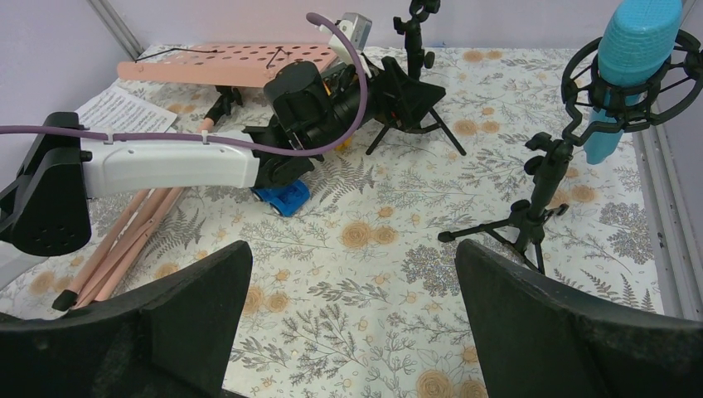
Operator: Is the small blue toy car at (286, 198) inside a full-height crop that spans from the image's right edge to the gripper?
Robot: No
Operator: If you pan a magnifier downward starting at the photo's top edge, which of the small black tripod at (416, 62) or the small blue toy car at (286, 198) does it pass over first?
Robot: The small black tripod
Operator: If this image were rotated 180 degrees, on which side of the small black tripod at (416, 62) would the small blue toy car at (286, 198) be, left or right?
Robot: Right
